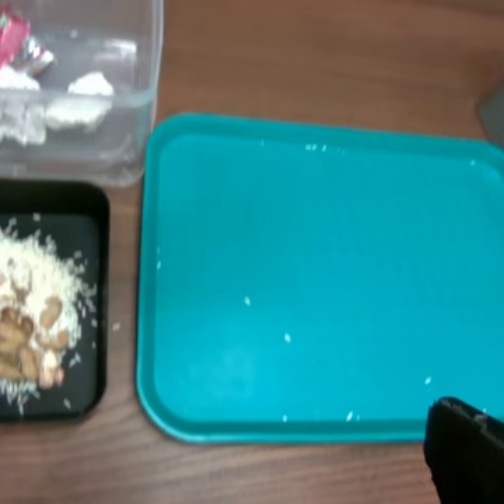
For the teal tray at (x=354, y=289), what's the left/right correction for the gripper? Right 130 mm
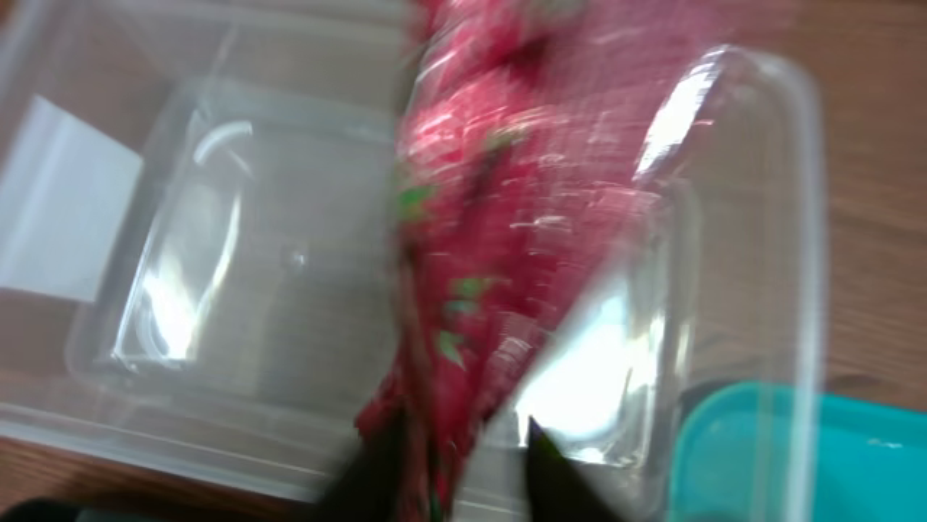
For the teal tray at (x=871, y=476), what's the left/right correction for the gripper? Right 212 mm
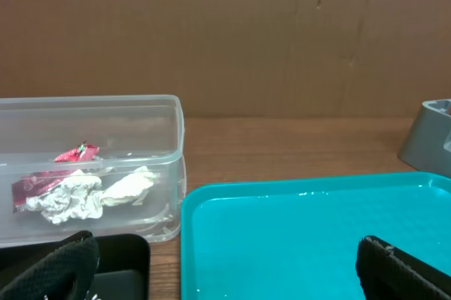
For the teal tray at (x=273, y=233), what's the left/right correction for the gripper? Right 53 mm
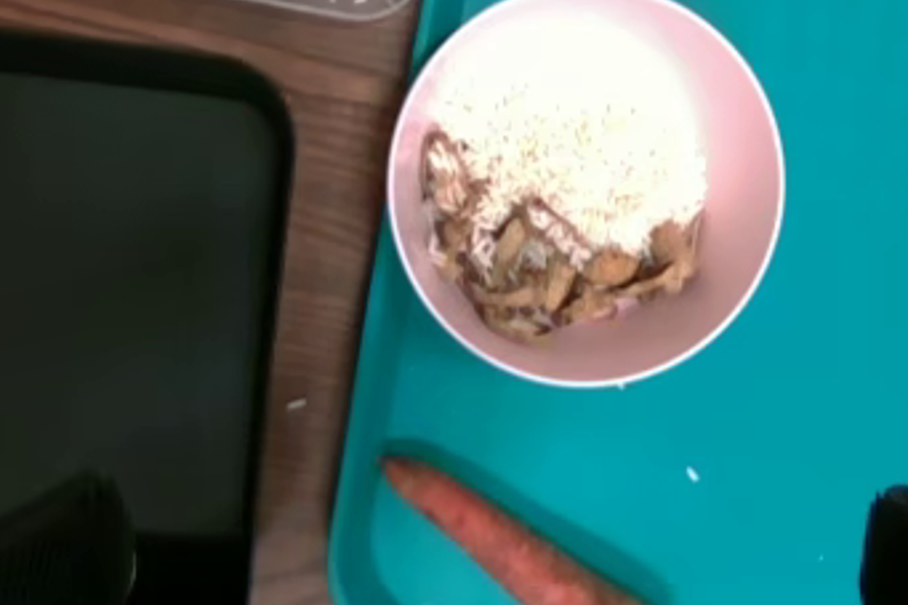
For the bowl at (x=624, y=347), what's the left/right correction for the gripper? Right 39 mm
